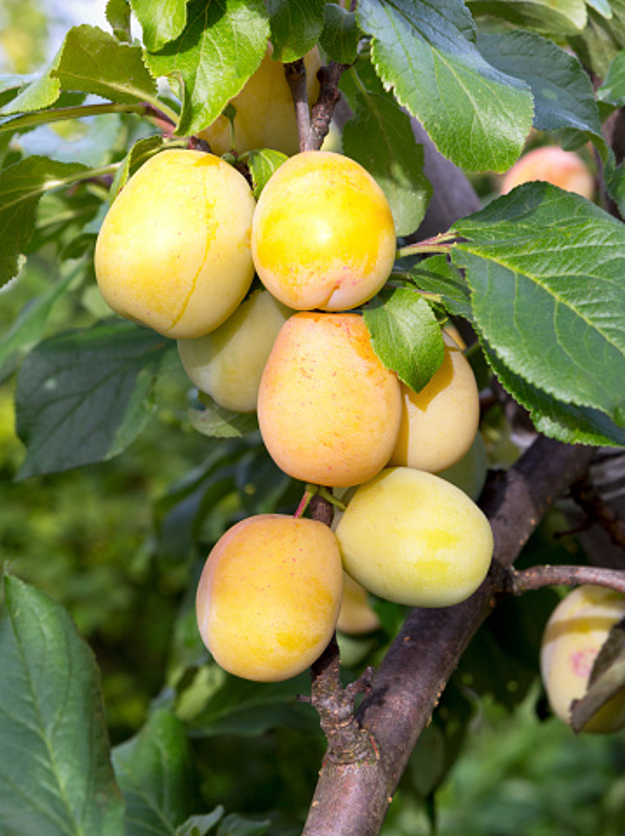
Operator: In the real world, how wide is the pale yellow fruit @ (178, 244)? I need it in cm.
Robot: Around 4.0 centimetres, I'd say.
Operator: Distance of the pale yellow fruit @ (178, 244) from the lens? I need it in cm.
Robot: I'd estimate 32.9 centimetres.
